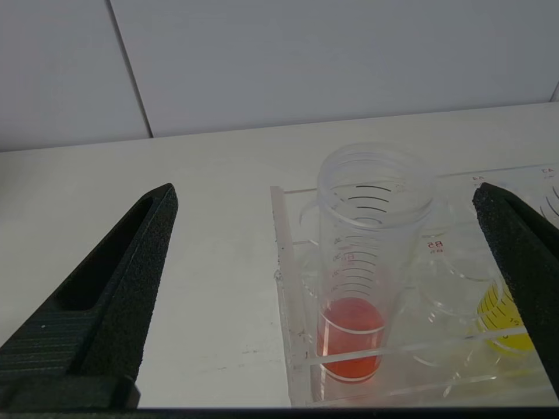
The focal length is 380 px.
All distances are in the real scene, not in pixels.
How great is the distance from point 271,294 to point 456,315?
0.105m

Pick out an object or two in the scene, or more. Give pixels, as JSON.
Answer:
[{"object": "clear rack", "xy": [285, 274]}]

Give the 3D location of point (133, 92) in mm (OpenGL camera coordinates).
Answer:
(-124, 99, -324)

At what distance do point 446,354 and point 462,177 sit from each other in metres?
0.155

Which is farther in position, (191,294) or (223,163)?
(223,163)

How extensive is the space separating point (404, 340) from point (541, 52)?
1.020 ft

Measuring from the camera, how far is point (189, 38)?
0.298 meters

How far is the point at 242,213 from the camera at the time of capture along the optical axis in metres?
0.273

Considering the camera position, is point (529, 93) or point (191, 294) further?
point (529, 93)

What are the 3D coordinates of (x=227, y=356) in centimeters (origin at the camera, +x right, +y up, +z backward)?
(-2.7, -7.7, -19.8)

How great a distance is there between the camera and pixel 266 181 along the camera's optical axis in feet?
0.977

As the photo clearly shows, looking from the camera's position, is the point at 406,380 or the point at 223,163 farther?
the point at 223,163

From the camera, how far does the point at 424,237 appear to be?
0.246 metres

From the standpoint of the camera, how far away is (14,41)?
0.939 feet

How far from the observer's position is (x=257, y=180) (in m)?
0.299

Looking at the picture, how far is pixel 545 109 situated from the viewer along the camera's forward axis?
356mm

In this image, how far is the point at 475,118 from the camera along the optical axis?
349mm

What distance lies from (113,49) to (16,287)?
0.187 metres
